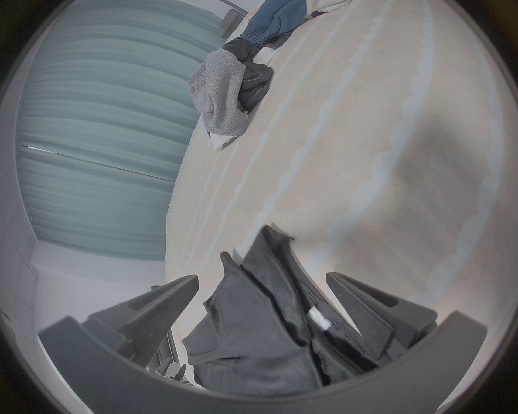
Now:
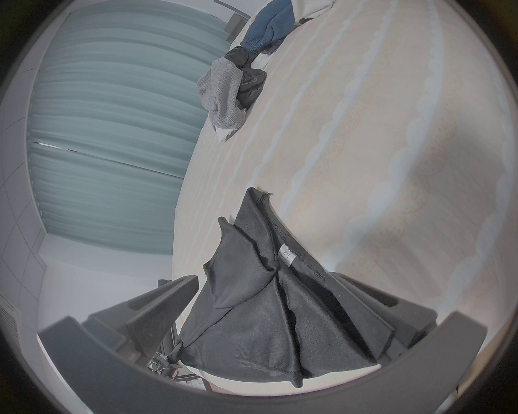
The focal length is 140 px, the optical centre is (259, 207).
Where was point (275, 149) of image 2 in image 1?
[298, 173]
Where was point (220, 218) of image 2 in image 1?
[223, 254]
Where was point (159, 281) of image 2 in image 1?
[153, 287]
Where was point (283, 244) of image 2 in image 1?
[314, 307]
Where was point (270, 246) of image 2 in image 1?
[298, 311]
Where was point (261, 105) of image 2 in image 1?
[269, 108]
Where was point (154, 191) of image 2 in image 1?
[146, 195]
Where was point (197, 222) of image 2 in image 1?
[192, 240]
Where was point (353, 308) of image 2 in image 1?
on the gripper
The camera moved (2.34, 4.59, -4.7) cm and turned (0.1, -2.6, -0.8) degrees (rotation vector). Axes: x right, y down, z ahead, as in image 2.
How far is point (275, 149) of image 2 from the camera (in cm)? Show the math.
In image 1: (298, 173)
Lens distortion: small
Without the rotation = (298, 173) rotated by (-0.1, 2.6, 0.8) degrees = (305, 173)
Parallax in x = 305 − 275 = 30 px
Pixels from centre = 305 − 259 = 46 px
Depth = (focal length × move right − pixels from centre × move ahead) / parallax = (140 × 2.34 − 46 × (-4.7)) / 30 = (327.6 − (-216.2)) / 30 = 543.8 / 30 = 18.1 cm
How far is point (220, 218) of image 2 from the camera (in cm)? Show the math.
In image 1: (223, 254)
Lens distortion: small
Without the rotation = (223, 254) rotated by (-0.1, 2.6, 0.8) degrees = (229, 253)
Parallax in y = 253 − 218 = 35 px
Pixels from centre = 253 − 207 = 46 px
Depth = (focal length × move down − pixels from centre × move ahead) / parallax = (140 × 4.59 − 46 × (-4.7)) / 35 = (642.6 − (-216.2)) / 35 = 858.8 / 35 = 24.5 cm
